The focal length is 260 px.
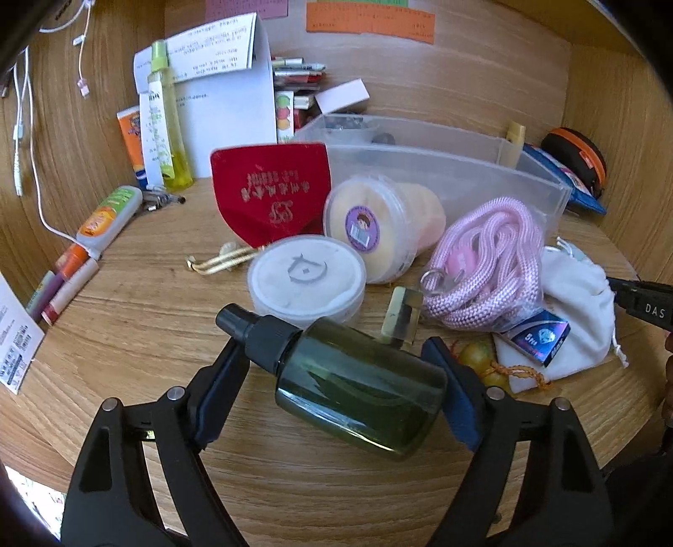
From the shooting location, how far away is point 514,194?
6.95 inches

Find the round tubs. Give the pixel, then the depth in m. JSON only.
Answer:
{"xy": [307, 278], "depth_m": 0.133}

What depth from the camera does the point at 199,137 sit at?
0.281m

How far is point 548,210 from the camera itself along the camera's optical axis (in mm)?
176

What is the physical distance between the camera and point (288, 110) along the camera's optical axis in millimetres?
279

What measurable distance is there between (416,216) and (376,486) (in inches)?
5.55

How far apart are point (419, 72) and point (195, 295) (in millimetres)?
445

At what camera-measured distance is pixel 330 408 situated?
7.3 cm

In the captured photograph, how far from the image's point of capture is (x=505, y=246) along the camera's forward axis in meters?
0.148

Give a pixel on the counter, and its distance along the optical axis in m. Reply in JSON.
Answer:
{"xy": [147, 316], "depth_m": 0.143}

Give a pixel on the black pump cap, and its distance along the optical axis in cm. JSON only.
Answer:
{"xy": [257, 333], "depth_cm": 9.2}

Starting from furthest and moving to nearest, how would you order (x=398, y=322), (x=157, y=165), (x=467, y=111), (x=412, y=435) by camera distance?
(x=467, y=111) > (x=157, y=165) > (x=398, y=322) > (x=412, y=435)

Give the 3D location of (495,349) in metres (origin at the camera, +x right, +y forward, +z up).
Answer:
(0.094, 0.128, -0.045)

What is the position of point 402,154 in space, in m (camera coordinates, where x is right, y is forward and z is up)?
(0.048, 0.171, 0.086)

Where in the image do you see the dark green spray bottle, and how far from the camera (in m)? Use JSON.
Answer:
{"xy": [358, 379], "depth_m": 0.075}

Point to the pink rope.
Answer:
(484,261)

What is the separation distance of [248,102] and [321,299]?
10.95 inches

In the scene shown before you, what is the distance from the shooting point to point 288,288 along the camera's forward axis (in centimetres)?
12.8

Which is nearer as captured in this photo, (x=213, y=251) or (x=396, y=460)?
(x=396, y=460)

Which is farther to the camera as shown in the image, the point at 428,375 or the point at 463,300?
the point at 463,300

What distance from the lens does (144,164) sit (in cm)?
27.8

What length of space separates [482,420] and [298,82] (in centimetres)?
35.5
